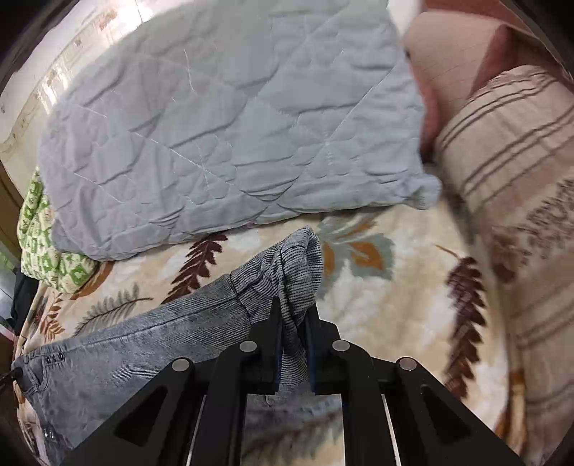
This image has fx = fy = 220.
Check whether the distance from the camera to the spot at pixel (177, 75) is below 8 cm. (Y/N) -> N
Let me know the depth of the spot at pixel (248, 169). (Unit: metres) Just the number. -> 0.217
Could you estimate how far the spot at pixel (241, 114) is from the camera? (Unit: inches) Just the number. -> 7.5
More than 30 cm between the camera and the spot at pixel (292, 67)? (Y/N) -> N
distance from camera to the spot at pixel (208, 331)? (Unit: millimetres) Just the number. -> 135
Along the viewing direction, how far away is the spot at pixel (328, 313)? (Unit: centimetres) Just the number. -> 20.5
